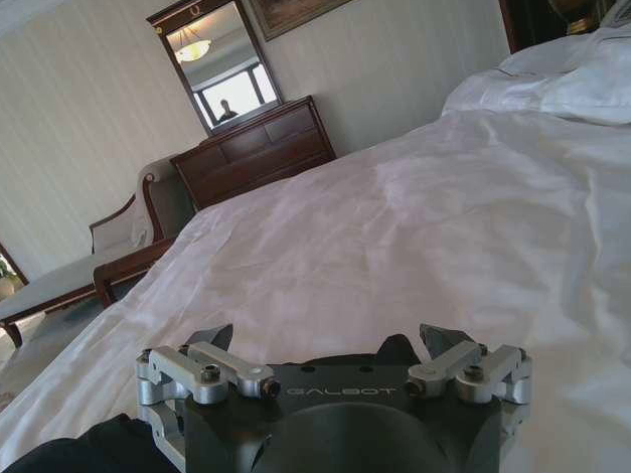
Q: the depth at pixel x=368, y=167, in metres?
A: 1.108 metres
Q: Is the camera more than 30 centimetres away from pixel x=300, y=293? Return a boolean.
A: True
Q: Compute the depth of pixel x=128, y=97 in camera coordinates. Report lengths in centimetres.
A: 328.0 centimetres
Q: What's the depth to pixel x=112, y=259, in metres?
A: 3.013 metres
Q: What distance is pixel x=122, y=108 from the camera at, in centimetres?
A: 330.8 centimetres
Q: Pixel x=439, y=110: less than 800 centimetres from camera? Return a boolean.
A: True
